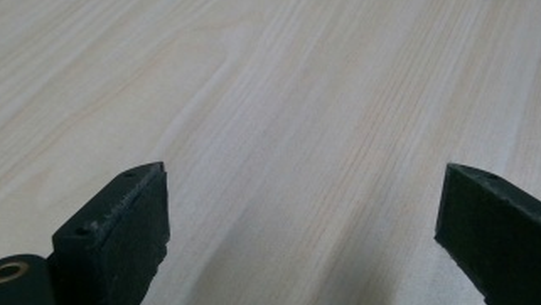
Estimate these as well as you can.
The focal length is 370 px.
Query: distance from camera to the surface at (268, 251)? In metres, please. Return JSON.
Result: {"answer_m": 0.125}
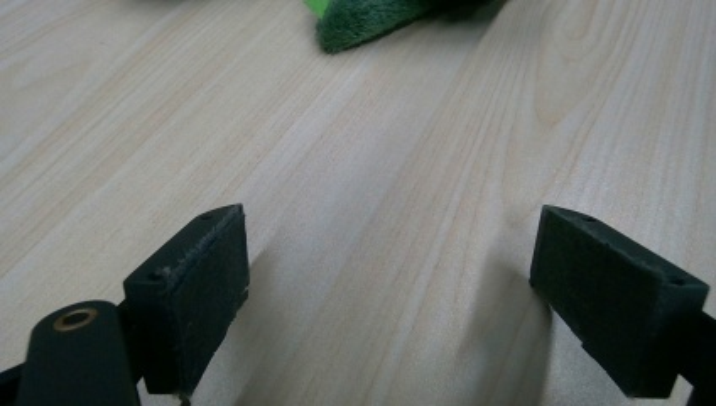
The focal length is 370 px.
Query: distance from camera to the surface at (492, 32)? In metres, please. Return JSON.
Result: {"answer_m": 0.152}
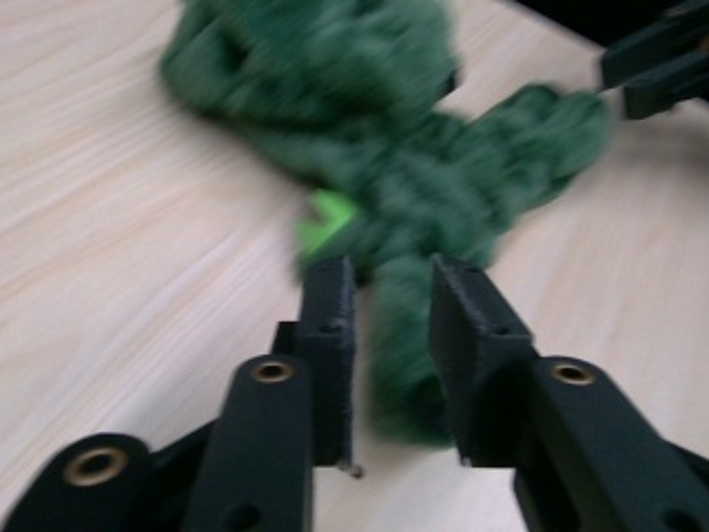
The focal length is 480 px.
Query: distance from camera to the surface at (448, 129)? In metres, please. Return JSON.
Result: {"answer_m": 0.224}
